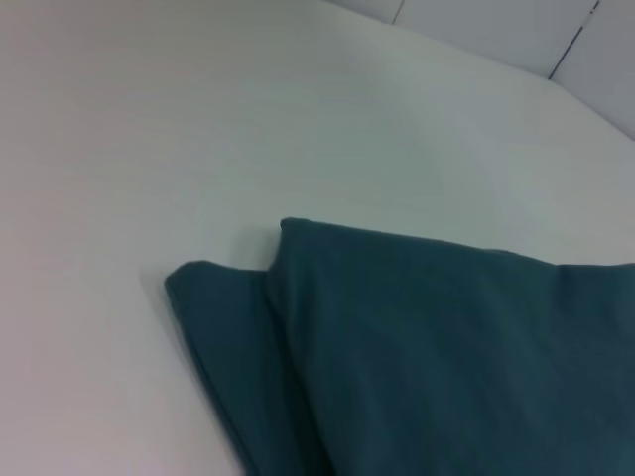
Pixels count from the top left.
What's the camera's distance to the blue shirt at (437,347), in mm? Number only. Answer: 322
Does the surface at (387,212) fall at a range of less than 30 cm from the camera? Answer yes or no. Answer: No.
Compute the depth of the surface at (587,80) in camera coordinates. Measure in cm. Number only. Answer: 111.8
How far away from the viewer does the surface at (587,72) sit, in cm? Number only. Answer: 111.9
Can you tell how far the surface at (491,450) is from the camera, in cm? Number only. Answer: 27.5
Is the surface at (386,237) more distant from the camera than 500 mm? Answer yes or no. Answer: No.
